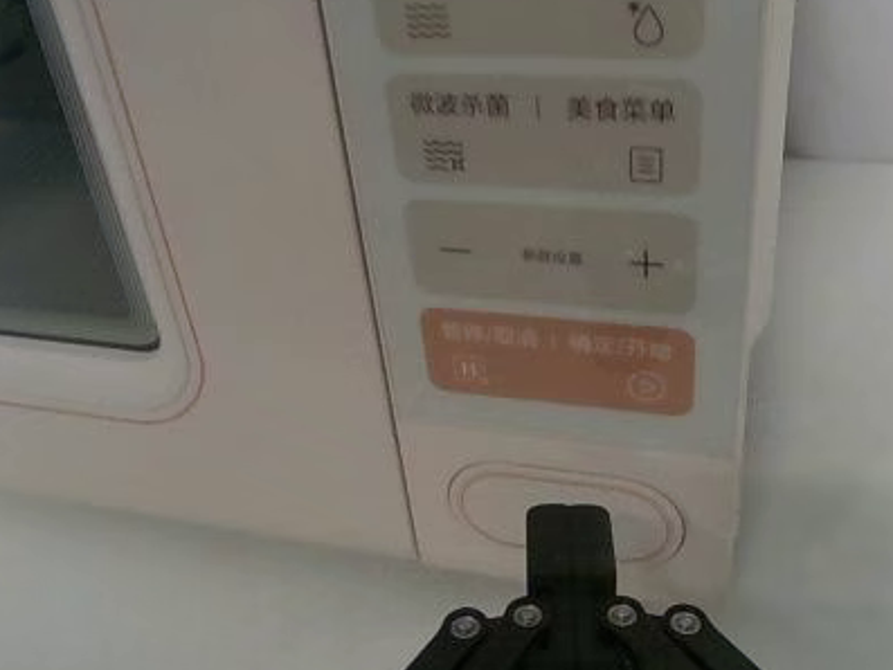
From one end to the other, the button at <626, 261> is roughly 5.8 cm.
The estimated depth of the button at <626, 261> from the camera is 17.3 cm.
